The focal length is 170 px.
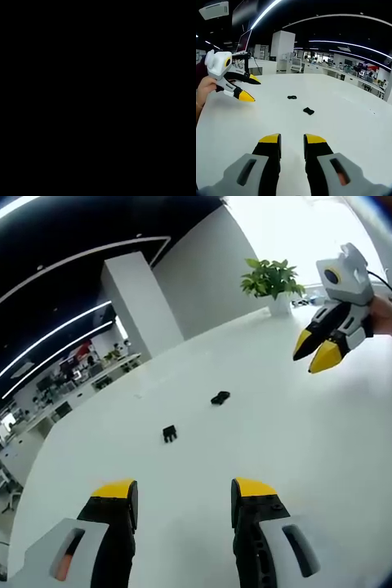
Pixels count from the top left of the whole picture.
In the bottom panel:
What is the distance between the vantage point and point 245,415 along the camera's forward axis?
20.3 centimetres

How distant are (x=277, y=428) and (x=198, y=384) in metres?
0.211

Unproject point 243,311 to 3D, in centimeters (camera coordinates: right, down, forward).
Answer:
(70.1, -115.0, 225.1)

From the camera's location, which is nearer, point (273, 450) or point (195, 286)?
point (273, 450)

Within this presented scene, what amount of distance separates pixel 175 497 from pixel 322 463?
0.424 feet

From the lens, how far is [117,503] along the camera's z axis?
0.069m

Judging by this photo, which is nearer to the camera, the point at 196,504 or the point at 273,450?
the point at 196,504

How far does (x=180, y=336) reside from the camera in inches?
109.26

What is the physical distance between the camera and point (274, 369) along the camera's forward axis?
0.280m

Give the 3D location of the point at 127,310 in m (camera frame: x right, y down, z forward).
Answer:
(-0.977, -1.225, 2.248)

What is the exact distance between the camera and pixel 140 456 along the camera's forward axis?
20.3cm

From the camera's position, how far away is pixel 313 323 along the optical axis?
197 mm

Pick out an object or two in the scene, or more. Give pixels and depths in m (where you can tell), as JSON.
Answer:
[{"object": "potted plant", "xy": [272, 280], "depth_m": 0.735}, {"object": "white table", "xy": [334, 457]}]

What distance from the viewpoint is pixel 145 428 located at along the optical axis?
0.862ft

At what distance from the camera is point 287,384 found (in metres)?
0.220

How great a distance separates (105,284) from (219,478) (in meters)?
3.184

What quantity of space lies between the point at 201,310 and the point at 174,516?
117.94 inches

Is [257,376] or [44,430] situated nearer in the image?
[257,376]
